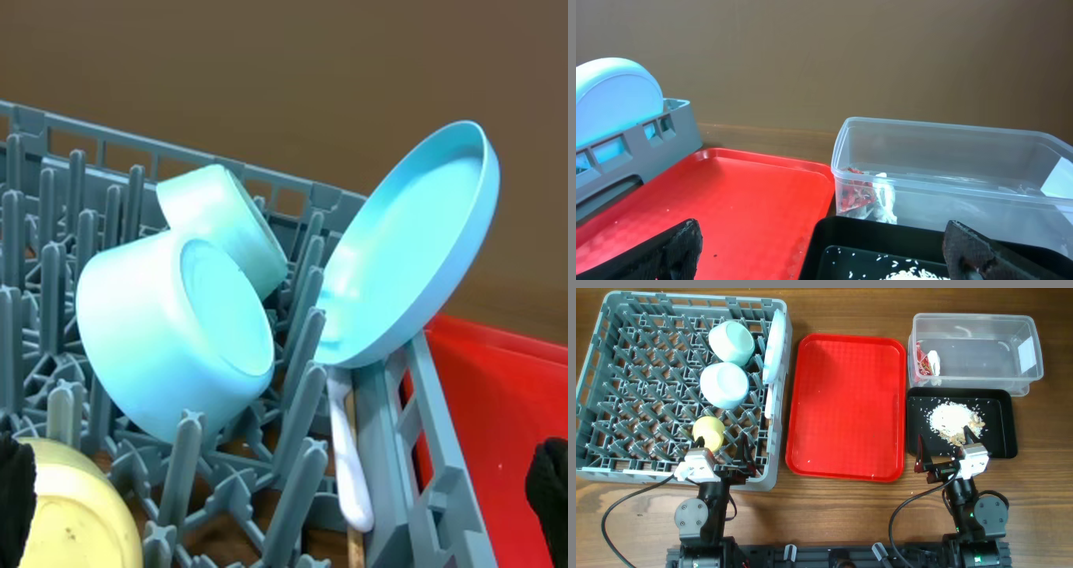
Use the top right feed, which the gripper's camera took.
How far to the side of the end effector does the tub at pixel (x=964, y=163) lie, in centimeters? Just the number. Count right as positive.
+24.0
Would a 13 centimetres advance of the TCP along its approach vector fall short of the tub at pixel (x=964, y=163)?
Yes.
